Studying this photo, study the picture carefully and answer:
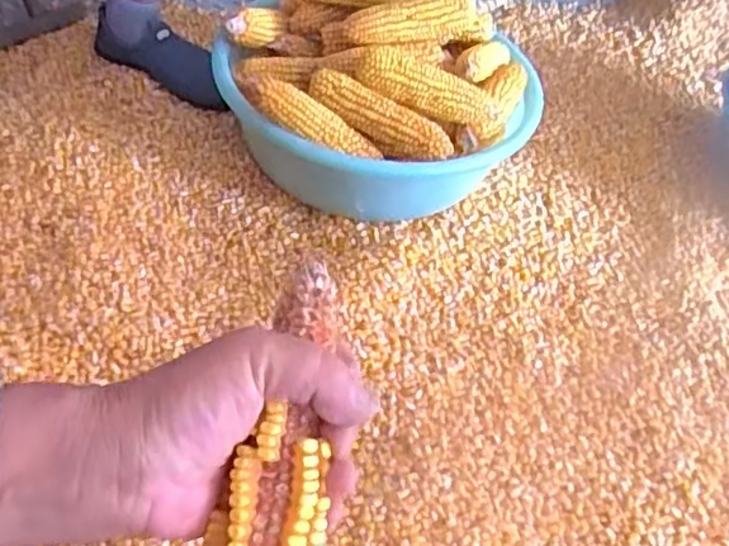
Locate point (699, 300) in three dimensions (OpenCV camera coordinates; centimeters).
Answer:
(41.1, 3.4, 87.5)

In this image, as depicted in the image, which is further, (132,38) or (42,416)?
(132,38)

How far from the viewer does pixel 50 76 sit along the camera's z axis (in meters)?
1.205

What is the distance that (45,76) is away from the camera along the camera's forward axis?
3.983ft

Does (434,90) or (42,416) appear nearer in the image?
(42,416)

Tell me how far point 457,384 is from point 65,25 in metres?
1.037

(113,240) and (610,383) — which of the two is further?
(113,240)

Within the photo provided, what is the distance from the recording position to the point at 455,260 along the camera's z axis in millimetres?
914

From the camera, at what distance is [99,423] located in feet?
0.854

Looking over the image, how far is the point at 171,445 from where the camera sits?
262 millimetres

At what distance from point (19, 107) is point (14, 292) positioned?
1.290 feet

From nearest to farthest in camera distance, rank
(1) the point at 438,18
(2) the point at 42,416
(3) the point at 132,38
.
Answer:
(2) the point at 42,416 → (1) the point at 438,18 → (3) the point at 132,38

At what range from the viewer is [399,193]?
87.5cm

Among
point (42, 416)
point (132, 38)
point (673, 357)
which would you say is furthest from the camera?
point (132, 38)

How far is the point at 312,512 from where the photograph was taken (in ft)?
0.922

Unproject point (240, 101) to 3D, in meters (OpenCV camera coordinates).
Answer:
(-0.154, -0.212, 0.877)

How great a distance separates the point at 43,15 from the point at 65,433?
1.313 meters

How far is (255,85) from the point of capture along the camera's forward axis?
84.4 centimetres

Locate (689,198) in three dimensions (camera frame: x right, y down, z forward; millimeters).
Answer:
(462, -106, 1012)

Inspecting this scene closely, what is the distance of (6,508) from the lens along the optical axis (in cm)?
25.9

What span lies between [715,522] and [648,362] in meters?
0.186

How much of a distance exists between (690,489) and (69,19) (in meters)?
1.307

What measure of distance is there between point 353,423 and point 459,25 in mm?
770
